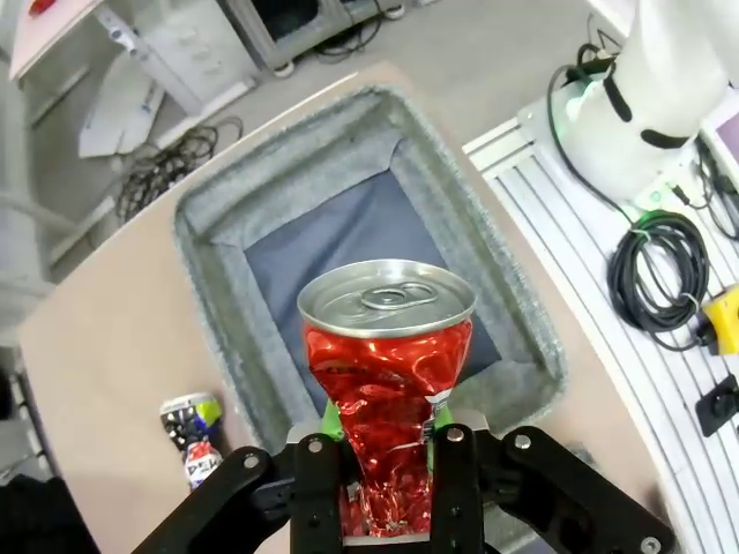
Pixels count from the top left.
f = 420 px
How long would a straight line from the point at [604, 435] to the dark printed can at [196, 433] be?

approximately 14.3 inches

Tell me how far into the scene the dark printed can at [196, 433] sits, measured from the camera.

approximately 12.8 inches

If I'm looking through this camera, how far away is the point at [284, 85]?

approximately 53.8 inches

